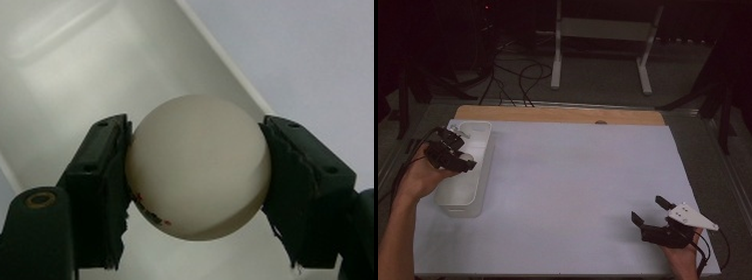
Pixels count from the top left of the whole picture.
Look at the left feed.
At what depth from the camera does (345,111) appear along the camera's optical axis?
8.57 inches

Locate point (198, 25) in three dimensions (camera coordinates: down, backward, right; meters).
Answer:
(-0.078, -0.229, 0.008)

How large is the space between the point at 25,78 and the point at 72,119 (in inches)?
1.79

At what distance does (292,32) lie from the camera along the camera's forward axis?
227 millimetres

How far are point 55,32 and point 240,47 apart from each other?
12.9cm

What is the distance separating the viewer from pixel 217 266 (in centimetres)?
20.4

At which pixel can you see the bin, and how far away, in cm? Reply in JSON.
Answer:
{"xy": [28, 39], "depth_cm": 22.7}

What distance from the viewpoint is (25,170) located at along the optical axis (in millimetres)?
209

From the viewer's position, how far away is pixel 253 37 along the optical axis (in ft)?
0.744

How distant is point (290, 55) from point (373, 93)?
5.6cm

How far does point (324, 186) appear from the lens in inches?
2.86

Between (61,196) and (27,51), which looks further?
(27,51)

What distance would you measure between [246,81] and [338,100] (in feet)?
0.194

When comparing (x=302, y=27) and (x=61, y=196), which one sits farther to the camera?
(x=302, y=27)

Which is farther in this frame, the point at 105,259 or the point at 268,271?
the point at 268,271

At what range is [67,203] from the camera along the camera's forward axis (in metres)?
0.069

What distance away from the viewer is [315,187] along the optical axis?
0.073 m

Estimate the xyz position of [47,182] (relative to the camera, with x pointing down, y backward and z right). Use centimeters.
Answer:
(2.8, -21.3, -9.0)
